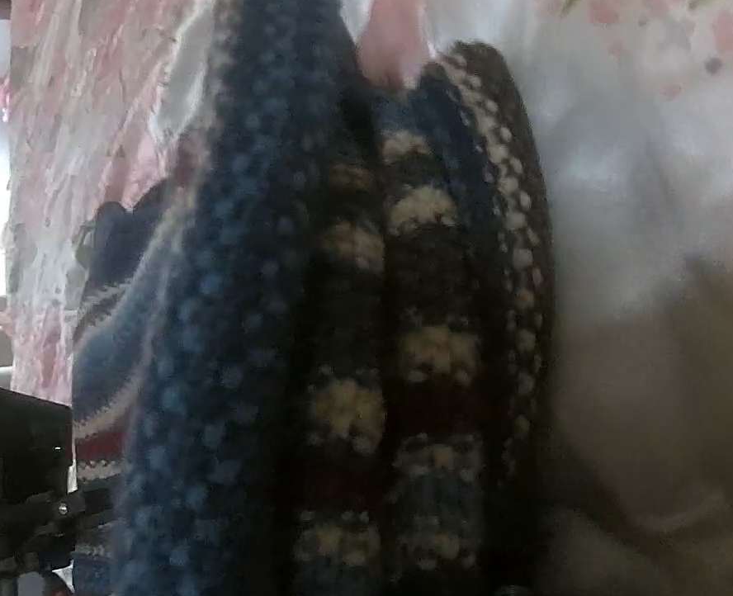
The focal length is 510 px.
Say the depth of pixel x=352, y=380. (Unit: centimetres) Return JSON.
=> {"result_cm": 7.2}
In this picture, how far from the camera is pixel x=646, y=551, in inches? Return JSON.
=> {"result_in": 3.0}
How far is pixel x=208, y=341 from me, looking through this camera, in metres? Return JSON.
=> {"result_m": 0.062}
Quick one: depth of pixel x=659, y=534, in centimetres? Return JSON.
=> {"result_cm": 7.5}
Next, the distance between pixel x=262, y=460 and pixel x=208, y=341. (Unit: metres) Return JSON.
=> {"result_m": 0.017}
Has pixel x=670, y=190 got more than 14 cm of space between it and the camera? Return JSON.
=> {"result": false}
